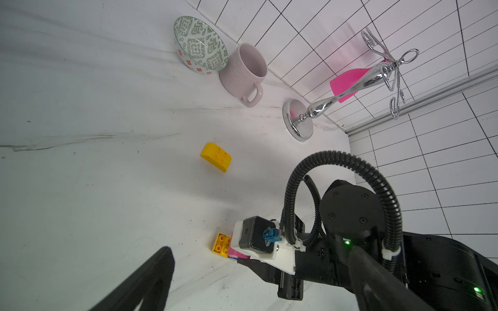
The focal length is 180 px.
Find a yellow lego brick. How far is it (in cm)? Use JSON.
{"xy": [213, 153], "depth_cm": 35.9}
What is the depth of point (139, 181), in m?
0.276
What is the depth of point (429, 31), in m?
0.497
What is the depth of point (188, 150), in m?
0.343
